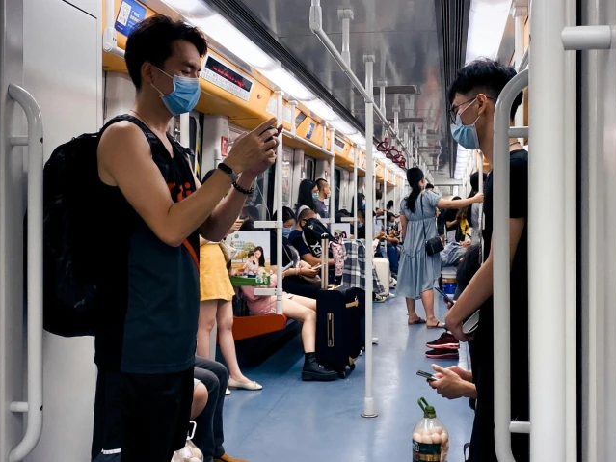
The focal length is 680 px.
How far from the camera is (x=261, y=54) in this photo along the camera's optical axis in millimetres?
6305

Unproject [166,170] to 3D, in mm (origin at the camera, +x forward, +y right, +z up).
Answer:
(1829, -383, 164)

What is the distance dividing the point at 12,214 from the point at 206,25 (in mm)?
4053

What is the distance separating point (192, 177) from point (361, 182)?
14.5m

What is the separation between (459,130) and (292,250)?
4.59 m

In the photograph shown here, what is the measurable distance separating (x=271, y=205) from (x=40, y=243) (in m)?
7.54

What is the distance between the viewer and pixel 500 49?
18.8 feet

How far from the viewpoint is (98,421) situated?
1.90m

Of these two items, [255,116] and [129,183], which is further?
[255,116]

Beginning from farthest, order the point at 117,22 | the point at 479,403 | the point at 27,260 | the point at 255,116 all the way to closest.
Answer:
the point at 255,116
the point at 117,22
the point at 479,403
the point at 27,260

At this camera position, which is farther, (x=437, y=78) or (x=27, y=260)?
(x=437, y=78)

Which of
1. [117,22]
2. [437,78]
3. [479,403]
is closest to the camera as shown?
[479,403]

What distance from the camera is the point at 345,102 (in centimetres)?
1053

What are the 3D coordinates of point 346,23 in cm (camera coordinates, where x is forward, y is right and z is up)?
(449, 26, 138)

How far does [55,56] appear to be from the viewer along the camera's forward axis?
1.96m

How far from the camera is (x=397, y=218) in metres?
16.0

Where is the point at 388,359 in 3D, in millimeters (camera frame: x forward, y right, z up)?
(6376, 765, -1211)

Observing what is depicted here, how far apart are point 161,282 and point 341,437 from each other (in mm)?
2740

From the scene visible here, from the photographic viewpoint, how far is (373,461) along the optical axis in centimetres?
372

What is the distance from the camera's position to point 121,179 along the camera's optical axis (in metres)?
1.67

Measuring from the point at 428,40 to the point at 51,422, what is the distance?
5930mm

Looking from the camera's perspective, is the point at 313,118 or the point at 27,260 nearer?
the point at 27,260

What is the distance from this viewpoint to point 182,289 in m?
1.75
